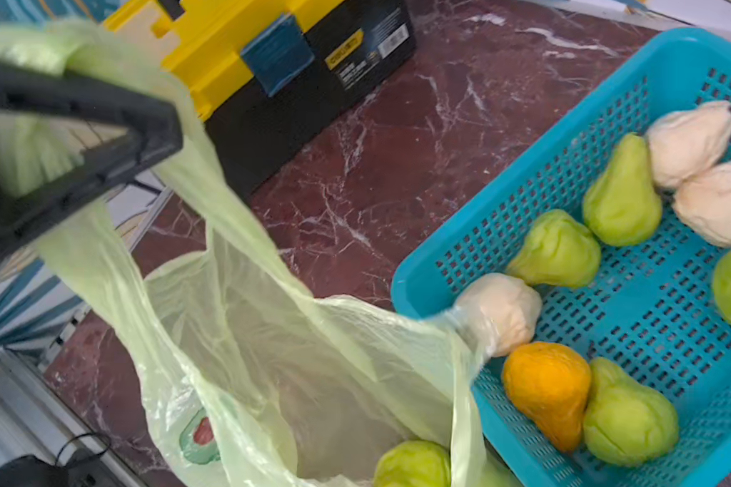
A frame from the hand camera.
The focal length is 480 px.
width of the light green pear at pixel <622, 206> in scene	2.5 inches
the light green pear at pixel <622, 206> z distance from camera	16.9 inches
